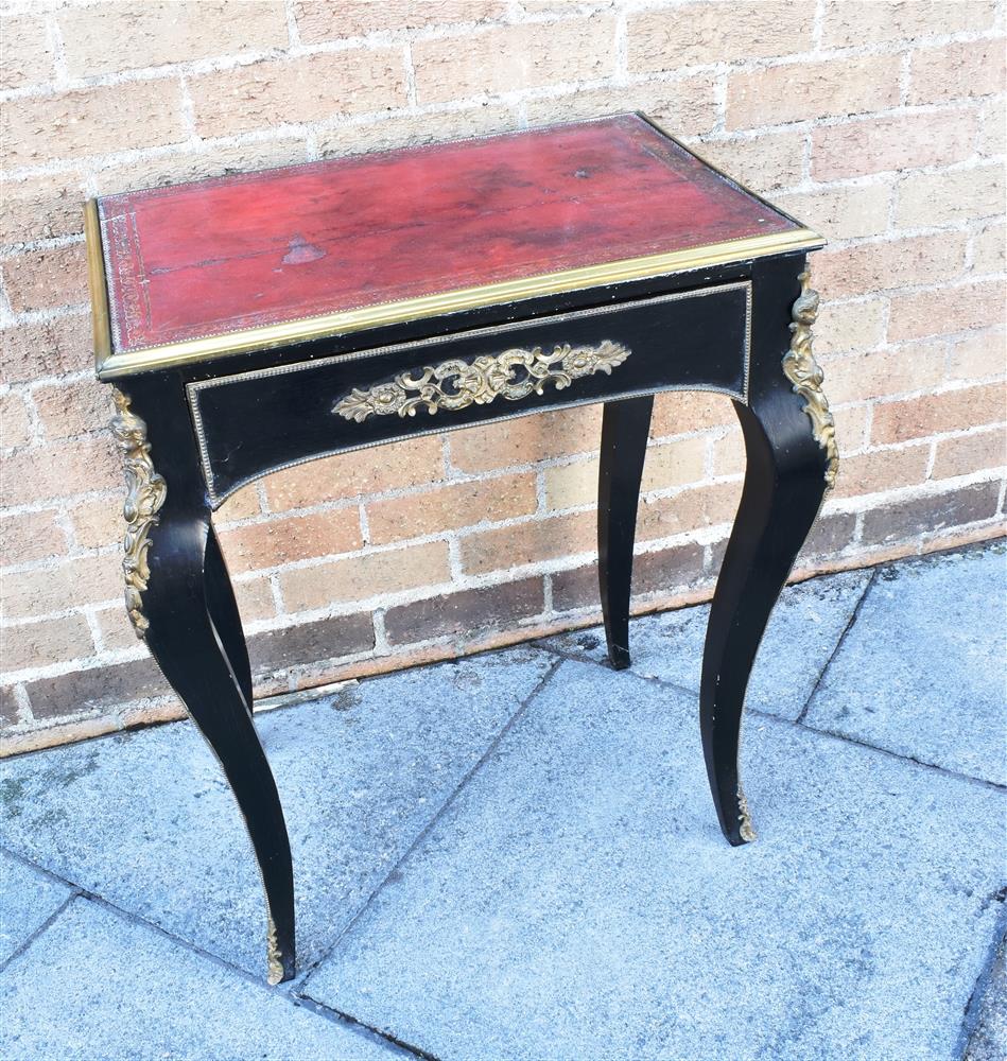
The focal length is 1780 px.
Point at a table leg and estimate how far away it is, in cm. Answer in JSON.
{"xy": [202, 635], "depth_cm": 161.8}
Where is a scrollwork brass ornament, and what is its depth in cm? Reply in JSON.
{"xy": [483, 380], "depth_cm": 158.0}
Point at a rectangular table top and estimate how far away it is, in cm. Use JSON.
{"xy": [406, 237], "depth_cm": 166.6}
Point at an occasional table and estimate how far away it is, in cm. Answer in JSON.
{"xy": [449, 350], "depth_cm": 156.0}
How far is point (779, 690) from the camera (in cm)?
223.8
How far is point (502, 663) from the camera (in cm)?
233.5
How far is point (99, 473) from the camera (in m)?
2.06
